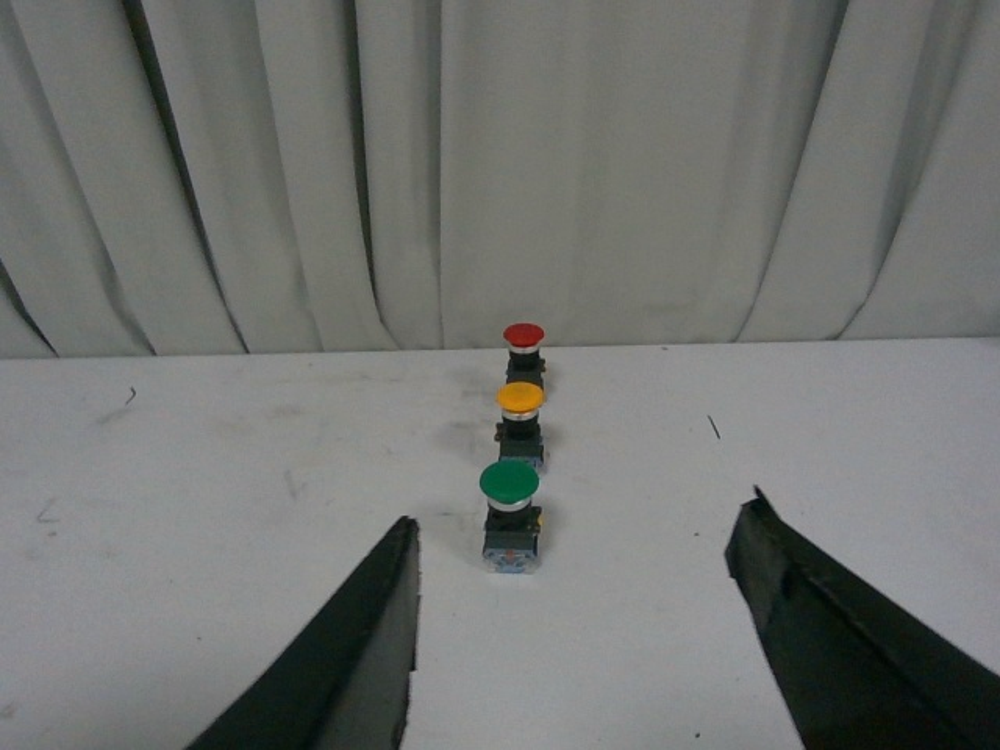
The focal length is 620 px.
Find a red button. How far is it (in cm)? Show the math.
Location: (522, 335)
Endpoints: (503, 335), (544, 335)
Size in the image = 544 - 503 = 41 px
Physical size ≈ 3.8 cm
Depth = focal length × physical size / size in the image = 620 × 3.8 / 41 = 57.5 cm
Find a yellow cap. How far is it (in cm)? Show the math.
Location: (519, 397)
Endpoints: (497, 397), (542, 397)
Size in the image = 542 - 497 = 45 px
Physical size ≈ 3.5 cm
Depth = focal length × physical size / size in the image = 620 × 3.5 / 45 = 48.2 cm
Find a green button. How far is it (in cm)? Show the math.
Location: (508, 483)
Endpoints: (480, 482), (538, 482)
Size in the image = 538 - 480 = 58 px
Physical size ≈ 3.7 cm
Depth = focal length × physical size / size in the image = 620 × 3.7 / 58 = 39.6 cm
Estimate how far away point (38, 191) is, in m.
0.600
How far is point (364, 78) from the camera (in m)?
0.528
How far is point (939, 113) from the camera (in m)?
0.559
